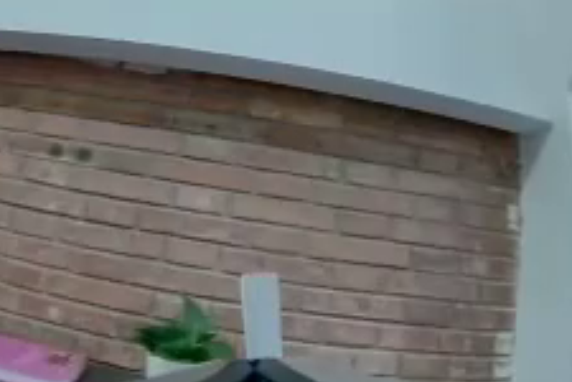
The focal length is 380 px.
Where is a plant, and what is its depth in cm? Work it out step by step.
Location: (189, 339)
Edge pixels: (161, 358), (214, 323)
Apparent size = √((214 − 161)² + (358 − 323)²) = 64 px
Real size ≈ 10.2 cm
Depth = focal length × real size ÷ apparent size = 380 × 10.2 ÷ 64 = 60.6 cm
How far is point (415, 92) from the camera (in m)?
0.779
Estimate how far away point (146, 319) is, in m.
0.762
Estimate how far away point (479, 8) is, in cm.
82.5
